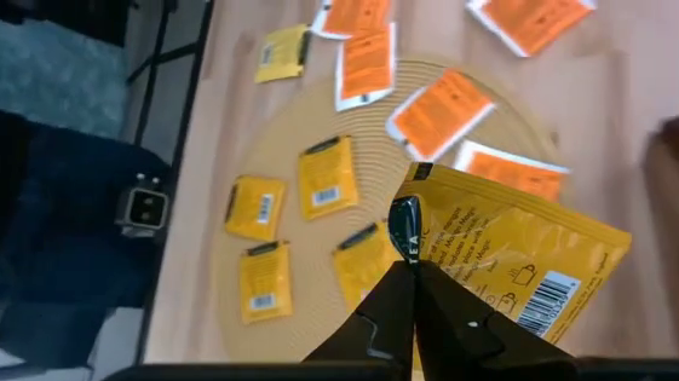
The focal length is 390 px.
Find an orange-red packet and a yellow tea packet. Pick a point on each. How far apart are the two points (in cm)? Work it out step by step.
Orange-red packet: pixel (448, 107), depth ≈ 33.6 cm
Yellow tea packet: pixel (265, 271), depth ≈ 39.6 cm
Offset across the image ≈ 23.0 cm
Depth offset = 39.6 − 33.6 = 6.0 cm
Straight-line distance = √(offset across the image² + depth offset²) = √(23.0² + 6.0²) = 23.8 cm
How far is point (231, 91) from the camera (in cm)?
49.1
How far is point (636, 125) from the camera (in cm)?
27.2
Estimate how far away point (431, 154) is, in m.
0.33
